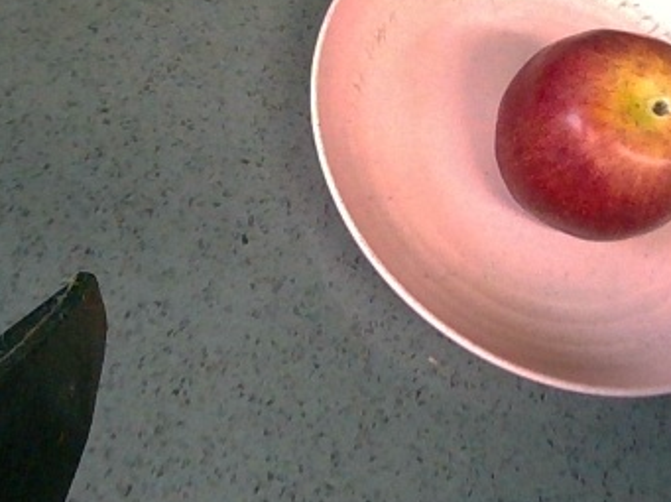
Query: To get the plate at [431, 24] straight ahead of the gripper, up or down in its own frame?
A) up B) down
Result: B
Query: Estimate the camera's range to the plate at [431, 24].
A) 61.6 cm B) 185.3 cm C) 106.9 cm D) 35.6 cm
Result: D
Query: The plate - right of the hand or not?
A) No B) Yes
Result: B
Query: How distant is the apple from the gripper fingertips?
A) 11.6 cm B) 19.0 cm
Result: B
